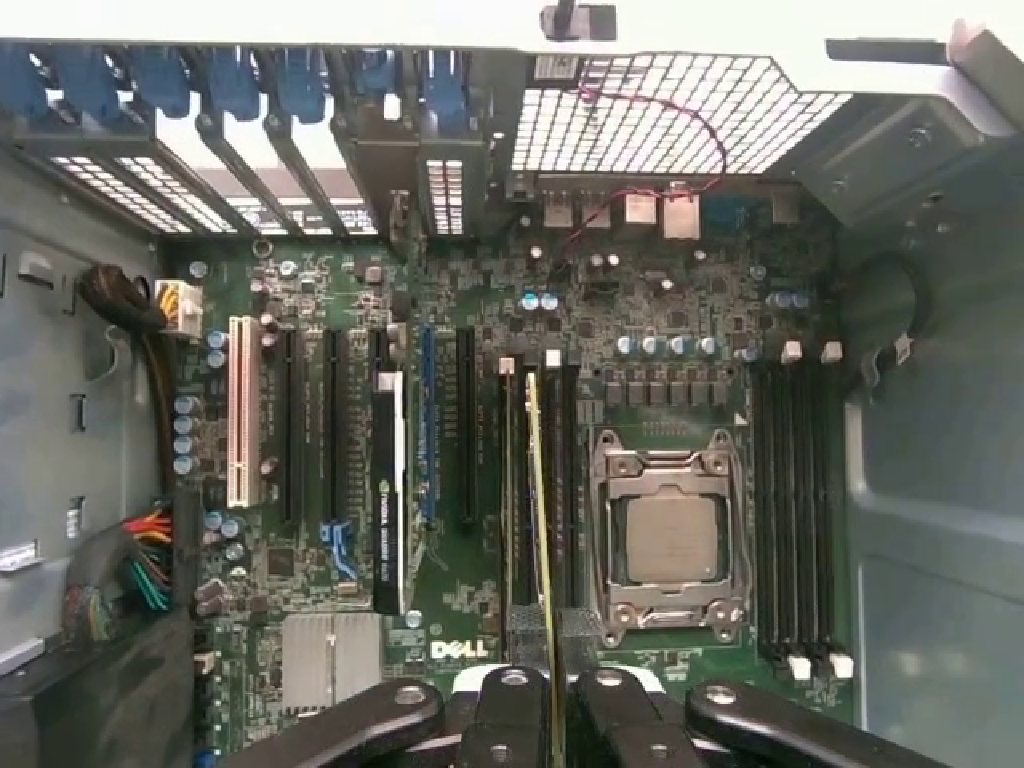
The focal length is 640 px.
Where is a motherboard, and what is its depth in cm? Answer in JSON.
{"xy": [354, 436], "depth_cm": 29.6}
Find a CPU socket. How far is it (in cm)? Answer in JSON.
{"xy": [666, 524], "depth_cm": 29.9}
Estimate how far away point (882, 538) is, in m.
0.29
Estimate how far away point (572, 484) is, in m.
0.30
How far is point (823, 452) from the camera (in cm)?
31.2
